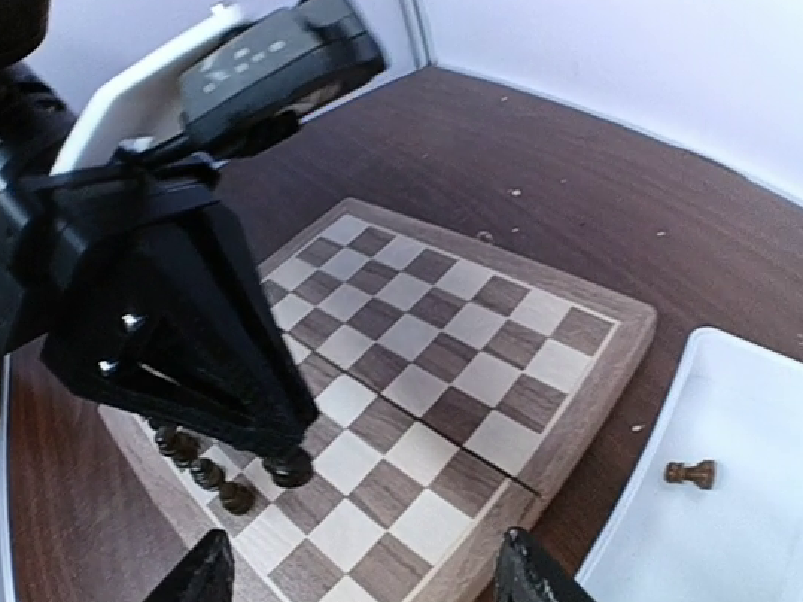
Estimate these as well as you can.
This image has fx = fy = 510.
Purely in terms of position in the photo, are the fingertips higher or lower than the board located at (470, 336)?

lower

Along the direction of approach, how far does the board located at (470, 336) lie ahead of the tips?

8.2 in

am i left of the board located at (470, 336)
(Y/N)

Y

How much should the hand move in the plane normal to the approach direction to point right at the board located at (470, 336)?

2.7 in to the right, 2.5 in down

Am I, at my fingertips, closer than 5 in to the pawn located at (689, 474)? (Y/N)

N

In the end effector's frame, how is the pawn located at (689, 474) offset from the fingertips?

6.7 in to the right, 3.4 in down, 3.6 in forward

